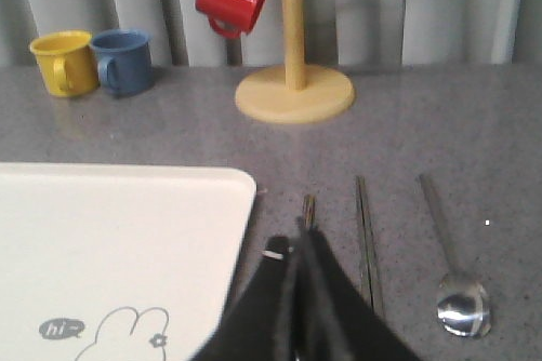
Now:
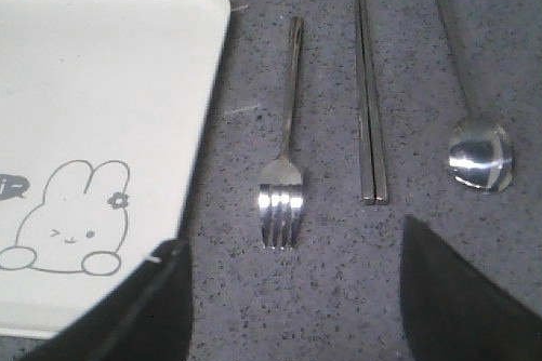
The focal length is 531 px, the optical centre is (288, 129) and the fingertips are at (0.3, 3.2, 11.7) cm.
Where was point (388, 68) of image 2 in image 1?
[385, 235]
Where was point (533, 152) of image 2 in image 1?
[508, 305]
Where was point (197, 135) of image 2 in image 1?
[226, 287]
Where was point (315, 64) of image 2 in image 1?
[324, 231]
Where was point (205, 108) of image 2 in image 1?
[233, 265]
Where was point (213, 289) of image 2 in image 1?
out of view
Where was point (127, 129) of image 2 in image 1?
[168, 282]
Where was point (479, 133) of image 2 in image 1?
[462, 289]
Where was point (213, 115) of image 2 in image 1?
[240, 271]
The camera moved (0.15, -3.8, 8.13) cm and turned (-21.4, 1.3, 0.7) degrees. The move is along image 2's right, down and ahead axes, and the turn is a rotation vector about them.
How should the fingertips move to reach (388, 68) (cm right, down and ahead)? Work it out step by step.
In image 1: (385, 235)
Lens distortion: small
Corrected for the turn = (385, 235) rotated by (21.4, -1.3, -0.7) degrees = (372, 33)
Parallax in y = 33 - 68 = -35 px
Pixels from centre = 33 - 129 = -96 px
Depth = (focal length × move down - pixels from centre × move ahead) / parallax = (531 × (-3.8) - (-96) × 8.13) / (-35) = (-2017.8 - (-780.48)) / (-35) = -1237.32 / (-35) = 35.4 cm
Right of the camera = (x - centre x) × depth / focal length = (388 - 288) × 35.4 / 531 = 6.7 cm
Down from the camera = (y - centre y) × depth / focal length = (68 - 129) × 35.4 / 531 = -4.1 cm
From the fingertips = (right, down, depth) - fingertips = (6.7, -4.1, 35.4) - (0.3, 3.2, 11.7) = (6.4, -7.3, 23.7) cm
Would the fingertips close on that exact spot? no
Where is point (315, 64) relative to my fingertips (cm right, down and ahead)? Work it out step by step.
In image 1: (324, 231)
Lens distortion: small
Corrected for the turn = (324, 231) rotated by (21.4, -1.3, -0.7) degrees = (312, 30)
Parallax in y = 30 - 64 = -34 px
Pixels from centre = 30 - 129 = -99 px
Depth = (focal length × move down - pixels from centre × move ahead) / parallax = (531 × (-3.8) - (-99) × 8.13) / (-34) = (-2017.8 - (-804.87)) / (-34) = -1212.93 / (-34) = 35.7 cm
Right of the camera = (x - centre x) × depth / focal length = (315 - 288) × 35.7 / 531 = 1.8 cm
Down from the camera = (y - centre y) × depth / focal length = (64 - 129) × 35.7 / 531 = -4.4 cm
From the fingertips = (right, down, depth) - fingertips = (1.8, -4.4, 35.7) - (0.3, 3.2, 11.7) = (1.5, -7.6, 24.0) cm
Would the fingertips close on that exact spot? no
